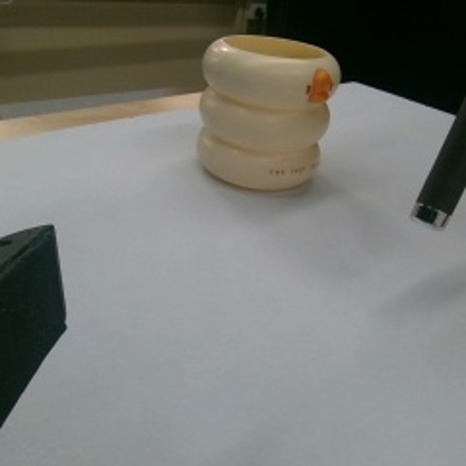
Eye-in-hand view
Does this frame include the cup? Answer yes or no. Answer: yes
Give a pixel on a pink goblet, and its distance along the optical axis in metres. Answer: pink goblet not visible
